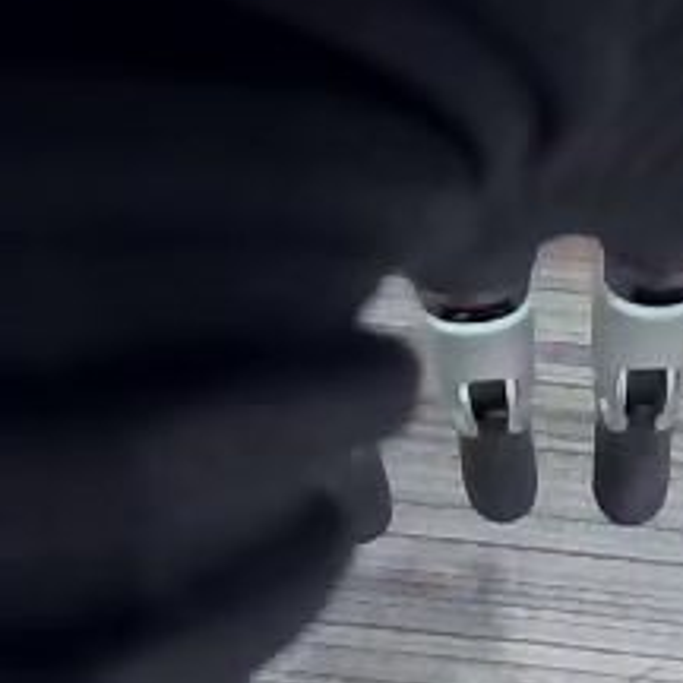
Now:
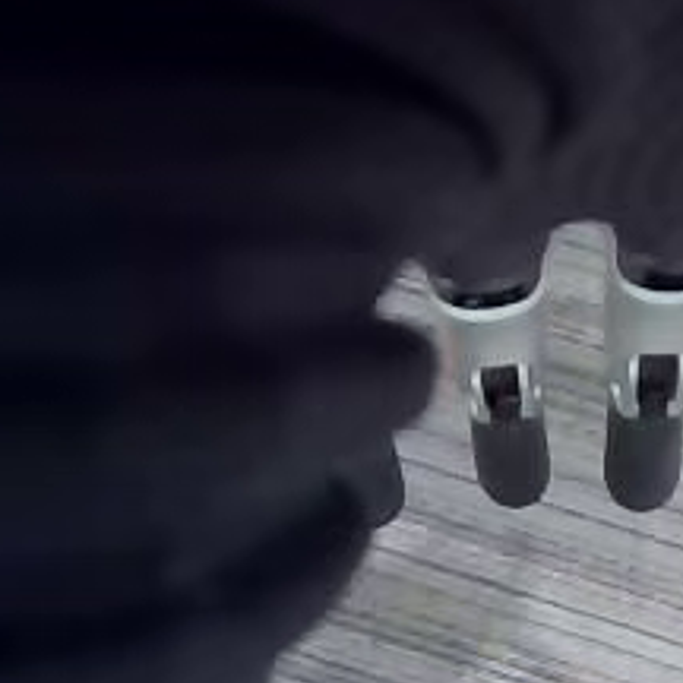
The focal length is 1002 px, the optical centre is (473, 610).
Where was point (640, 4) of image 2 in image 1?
on the gripper
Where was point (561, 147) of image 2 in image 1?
on the gripper
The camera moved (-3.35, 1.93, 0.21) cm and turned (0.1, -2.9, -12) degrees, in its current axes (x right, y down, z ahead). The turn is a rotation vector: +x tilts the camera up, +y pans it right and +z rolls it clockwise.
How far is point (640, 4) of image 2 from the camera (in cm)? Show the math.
In image 1: it moves with the camera, so can't triangulate
Estimated depth ≈ 6.8 cm
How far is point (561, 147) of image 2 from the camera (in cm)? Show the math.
In image 1: it moves with the camera, so can't triangulate
Estimated depth ≈ 7.9 cm
